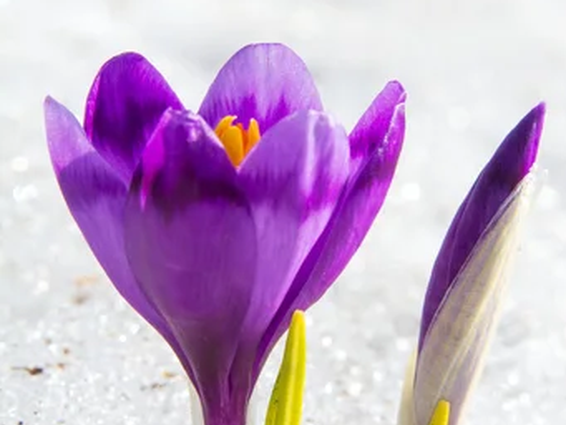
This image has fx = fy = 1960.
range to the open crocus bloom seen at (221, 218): 28.7 cm
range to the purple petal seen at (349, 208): 30.0 cm
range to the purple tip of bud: 31.8 cm
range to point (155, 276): 29.1 cm
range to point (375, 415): 39.0 cm
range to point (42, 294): 40.6 cm
